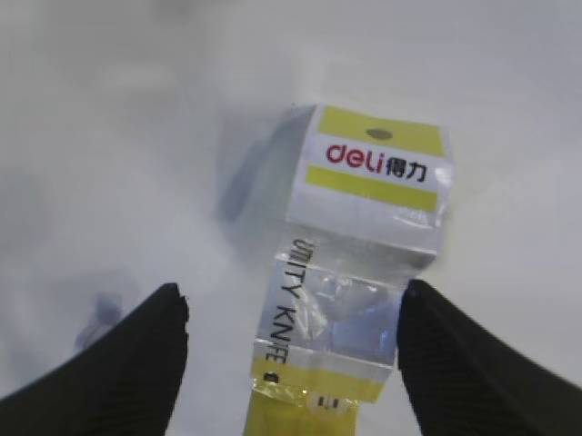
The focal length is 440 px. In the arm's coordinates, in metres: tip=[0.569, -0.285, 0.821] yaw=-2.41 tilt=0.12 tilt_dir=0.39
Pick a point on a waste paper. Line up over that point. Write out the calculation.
Waste paper: at (350, 263)
Spot straight below the gripper: (289, 289)
Offset right in the image ≈ 0.016 m
Offset up in the image ≈ 0.009 m
Image right, in the arm's axes = (cos(yaw), sin(yaw)) = (cos(-2.41), sin(-2.41)) = (-0.744, -0.668)
Image up, in the arm's axes = (-sin(yaw), cos(yaw)) = (0.668, -0.744)
Move = offset right × image right + offset up × image up = 0.016 × (-0.744, -0.668) + 0.009 × (0.668, -0.744) = (-0.006, -0.017) m
Goal = tip + move = (0.569, -0.285) + (-0.006, -0.017) = (0.563, -0.302) m
Distance to move = √((-0.006)² + (-0.017)²) = 0.018 m
Lined up to begin with (within 0.02 m)? 0.018 < 0.02, so yes
